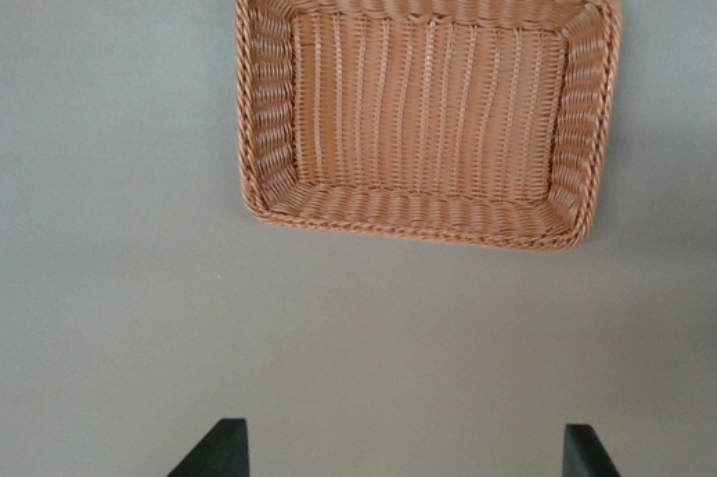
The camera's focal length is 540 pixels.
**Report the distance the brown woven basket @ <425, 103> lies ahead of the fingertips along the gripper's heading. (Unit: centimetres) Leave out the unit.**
41

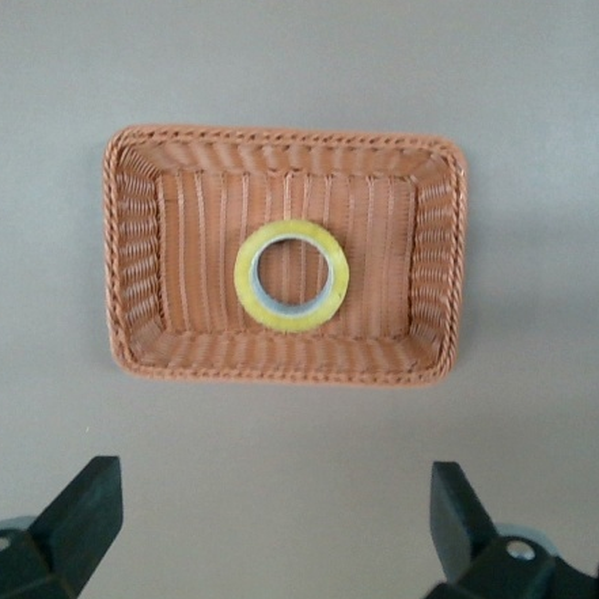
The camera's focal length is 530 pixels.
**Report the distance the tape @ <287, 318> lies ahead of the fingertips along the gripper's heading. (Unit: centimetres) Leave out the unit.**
38

